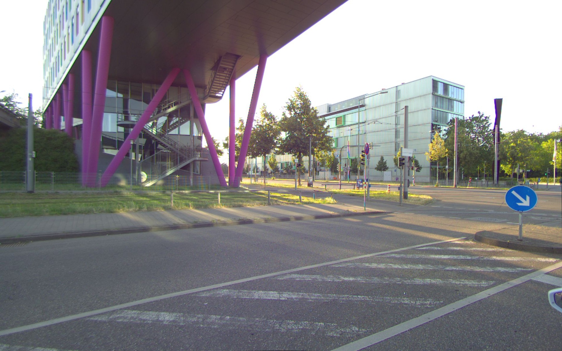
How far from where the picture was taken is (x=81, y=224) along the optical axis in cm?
834

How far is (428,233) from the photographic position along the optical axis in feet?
26.2

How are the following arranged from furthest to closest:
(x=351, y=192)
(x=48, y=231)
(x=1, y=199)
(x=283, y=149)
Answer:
(x=283, y=149) > (x=351, y=192) > (x=1, y=199) > (x=48, y=231)

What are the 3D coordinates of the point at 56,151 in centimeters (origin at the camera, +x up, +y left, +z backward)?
(262, 2329, -2963)

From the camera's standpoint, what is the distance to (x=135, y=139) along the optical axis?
29661mm

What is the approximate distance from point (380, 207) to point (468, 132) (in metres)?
66.1

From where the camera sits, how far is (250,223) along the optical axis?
9.53 metres

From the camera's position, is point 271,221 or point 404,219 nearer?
point 271,221

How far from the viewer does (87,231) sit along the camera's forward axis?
7685 mm

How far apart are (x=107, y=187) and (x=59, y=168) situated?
32.8ft

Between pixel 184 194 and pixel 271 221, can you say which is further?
pixel 184 194

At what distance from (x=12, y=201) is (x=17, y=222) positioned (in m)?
8.59

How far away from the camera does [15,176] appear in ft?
83.7

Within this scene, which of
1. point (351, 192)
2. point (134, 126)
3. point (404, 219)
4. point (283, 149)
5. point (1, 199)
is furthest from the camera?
point (283, 149)

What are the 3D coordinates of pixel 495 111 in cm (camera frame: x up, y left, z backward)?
(1405, -4636, -6308)

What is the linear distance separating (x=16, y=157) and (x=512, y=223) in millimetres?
36888

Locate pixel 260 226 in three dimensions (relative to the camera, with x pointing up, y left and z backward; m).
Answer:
(-1.48, 0.73, -9.09)

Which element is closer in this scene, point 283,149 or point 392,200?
point 392,200

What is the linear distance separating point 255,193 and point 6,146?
85.5ft

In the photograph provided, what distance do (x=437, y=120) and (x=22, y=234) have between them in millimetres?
84495

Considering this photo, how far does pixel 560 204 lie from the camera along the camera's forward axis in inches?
651

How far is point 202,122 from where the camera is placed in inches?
1223

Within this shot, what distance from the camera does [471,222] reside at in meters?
10.2
